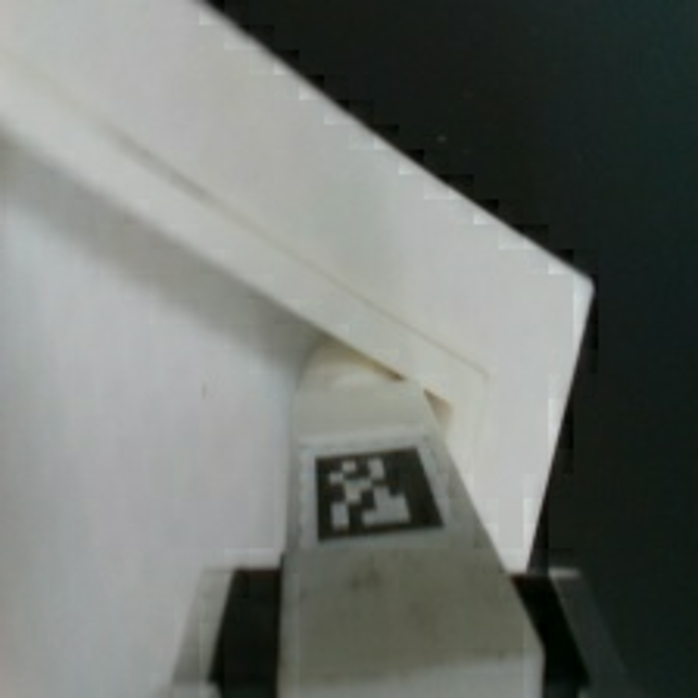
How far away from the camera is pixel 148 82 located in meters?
0.105

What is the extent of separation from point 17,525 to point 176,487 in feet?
0.149

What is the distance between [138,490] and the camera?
0.471 ft

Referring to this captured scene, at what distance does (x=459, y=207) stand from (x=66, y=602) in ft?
0.424

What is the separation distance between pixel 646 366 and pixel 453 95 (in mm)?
79

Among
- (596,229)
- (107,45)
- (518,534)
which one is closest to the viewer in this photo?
(107,45)

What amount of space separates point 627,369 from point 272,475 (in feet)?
0.366

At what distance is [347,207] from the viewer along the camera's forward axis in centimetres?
11.2

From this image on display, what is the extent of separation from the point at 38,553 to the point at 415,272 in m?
0.118

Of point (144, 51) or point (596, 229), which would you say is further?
point (596, 229)

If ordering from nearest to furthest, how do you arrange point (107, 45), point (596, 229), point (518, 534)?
point (107, 45) → point (518, 534) → point (596, 229)

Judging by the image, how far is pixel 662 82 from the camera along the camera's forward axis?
14.4 centimetres

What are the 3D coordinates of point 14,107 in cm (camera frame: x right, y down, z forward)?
(-7.2, -2.8, 10.5)

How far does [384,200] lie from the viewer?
113mm

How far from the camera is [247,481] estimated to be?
0.479 feet

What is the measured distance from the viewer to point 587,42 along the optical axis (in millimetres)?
140

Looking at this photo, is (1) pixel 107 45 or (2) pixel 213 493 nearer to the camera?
(1) pixel 107 45

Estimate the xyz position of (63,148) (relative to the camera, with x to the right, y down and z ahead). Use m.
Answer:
(-0.062, -0.024, 0.106)

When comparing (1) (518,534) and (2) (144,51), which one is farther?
(1) (518,534)

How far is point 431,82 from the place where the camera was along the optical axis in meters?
0.138

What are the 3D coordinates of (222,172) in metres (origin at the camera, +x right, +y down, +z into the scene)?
(-0.029, -0.021, 0.109)

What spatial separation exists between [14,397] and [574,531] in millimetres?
170

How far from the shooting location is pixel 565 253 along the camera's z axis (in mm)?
148
